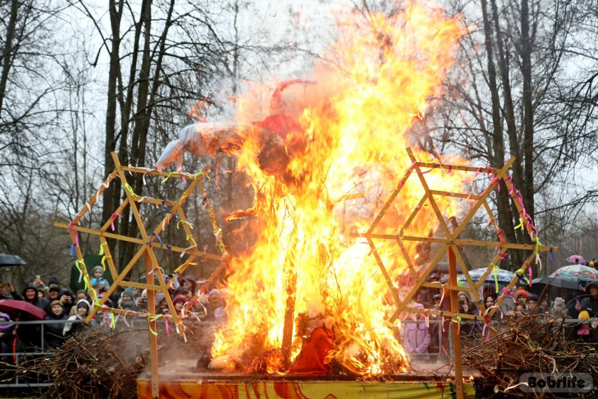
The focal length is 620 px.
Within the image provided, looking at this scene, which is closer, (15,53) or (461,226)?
(461,226)

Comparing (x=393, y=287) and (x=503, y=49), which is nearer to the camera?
(x=393, y=287)

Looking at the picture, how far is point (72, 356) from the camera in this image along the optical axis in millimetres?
6470

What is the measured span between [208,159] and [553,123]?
25.5 ft

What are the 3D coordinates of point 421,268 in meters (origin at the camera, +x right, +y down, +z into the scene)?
(2.44, 1.38, 12.37)

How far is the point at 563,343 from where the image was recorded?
20.7 ft

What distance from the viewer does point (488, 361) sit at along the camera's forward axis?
20.6 ft

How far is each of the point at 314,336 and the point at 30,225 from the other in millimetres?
18474

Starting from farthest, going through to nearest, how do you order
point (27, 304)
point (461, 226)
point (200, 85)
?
point (200, 85)
point (27, 304)
point (461, 226)

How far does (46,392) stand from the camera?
21.1ft

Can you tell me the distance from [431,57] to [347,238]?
2.35m

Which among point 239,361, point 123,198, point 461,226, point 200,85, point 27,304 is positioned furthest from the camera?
point 123,198

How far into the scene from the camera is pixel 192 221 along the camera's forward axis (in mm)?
21856

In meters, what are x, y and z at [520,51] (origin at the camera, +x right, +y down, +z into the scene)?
(5.28, -3.54, 14.83)

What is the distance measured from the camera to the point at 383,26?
23.7 ft

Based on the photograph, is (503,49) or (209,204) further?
(503,49)

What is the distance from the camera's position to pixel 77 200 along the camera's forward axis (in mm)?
30163

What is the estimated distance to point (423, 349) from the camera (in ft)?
28.9

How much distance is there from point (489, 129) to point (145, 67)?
1054 centimetres

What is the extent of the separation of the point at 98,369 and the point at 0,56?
33.7 ft

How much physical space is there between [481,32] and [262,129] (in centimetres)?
1004

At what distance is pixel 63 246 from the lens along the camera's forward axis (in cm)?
2766

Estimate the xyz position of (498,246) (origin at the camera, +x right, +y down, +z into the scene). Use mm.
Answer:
(1839, 431, 5712)
